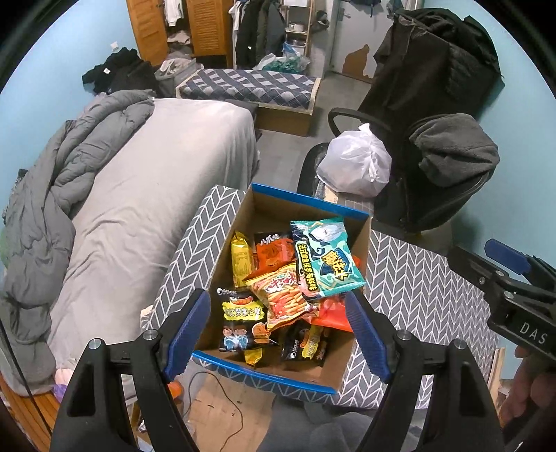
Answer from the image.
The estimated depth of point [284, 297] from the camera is 263mm.
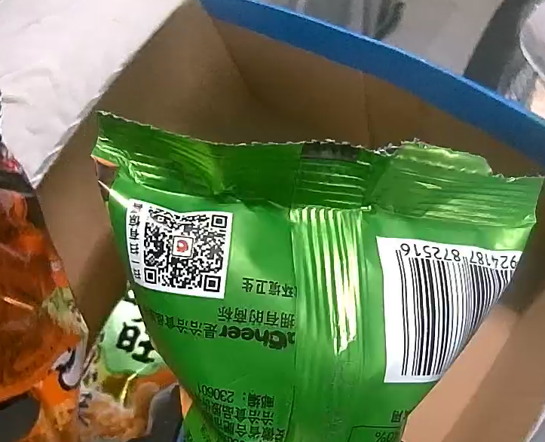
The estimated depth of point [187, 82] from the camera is 253mm.
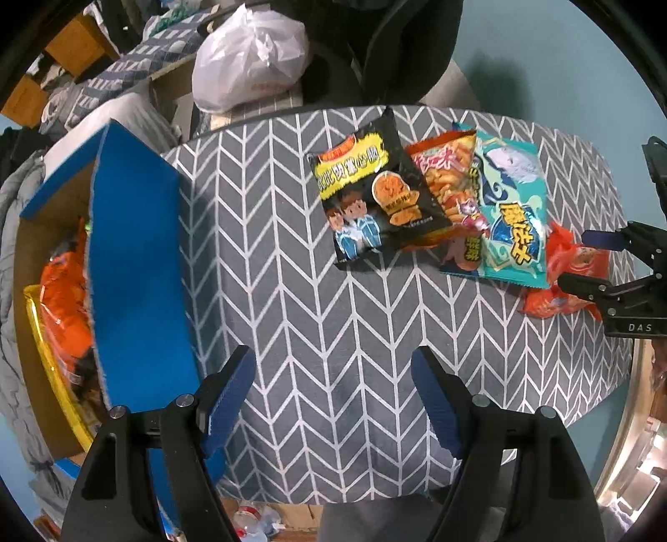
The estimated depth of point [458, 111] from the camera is 212mm.
